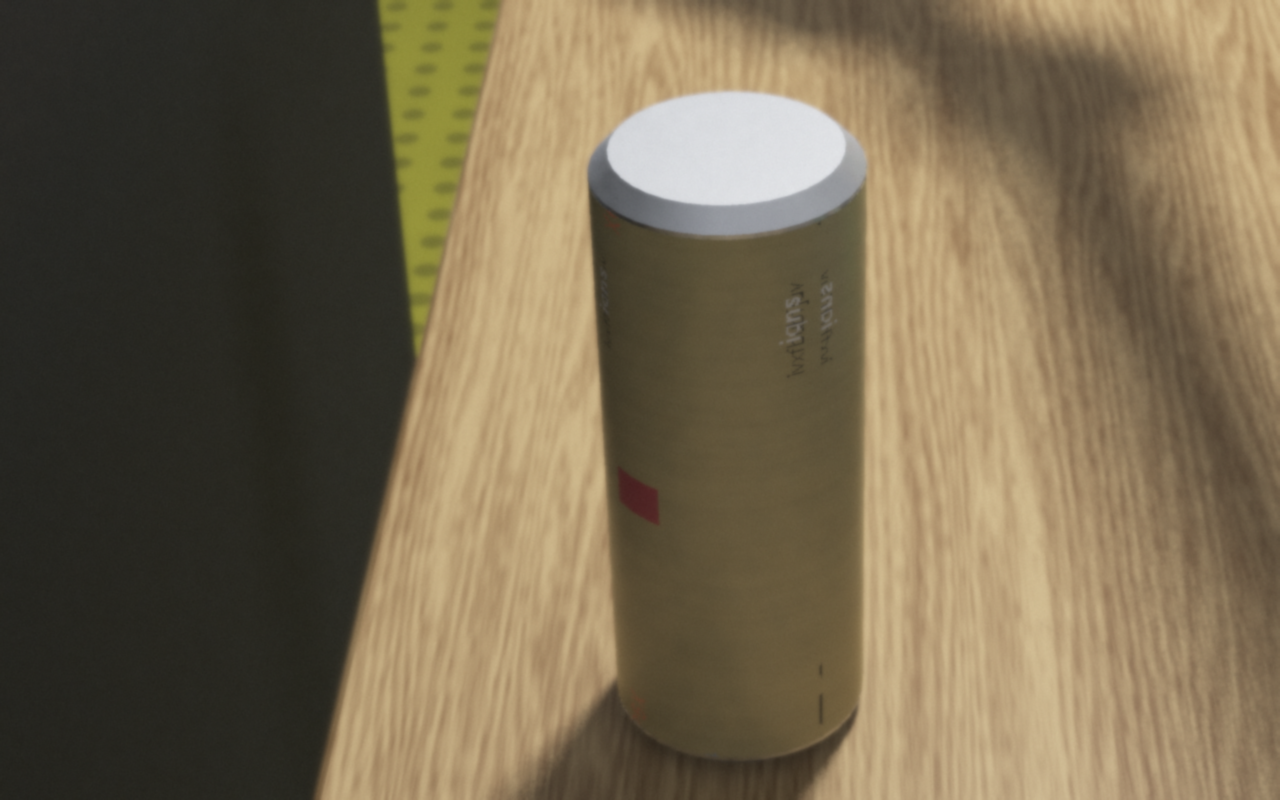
Prompt: depth check: the point at [200, 98] vs the point at [596, 456], which is farther
Response: The point at [200, 98]

Prompt: I need the actual distance from the point at [596, 456] to the point at [790, 531], not the on-screen one. Give it in inches. Round it.
Response: 5 inches

Prompt: Report the depth difference of the point at [356, 669] with respect to the can near [733, 418]. Give it in inches. Round it.
Response: 3 inches

Prompt: What's the depth of the point at [790, 531] in this frame (inches)? Round it.
Response: 20 inches

Prompt: Compute the depth of the point at [749, 105] in camera coordinates. Give it in inches. Round it.
Response: 20 inches

Prompt: So how far away from us is the point at [1203, 239] in this picture (inches)? Round it.
Response: 28 inches

Prompt: Report the depth value at the point at [1172, 169]. Give it in inches. Round it.
Response: 30 inches

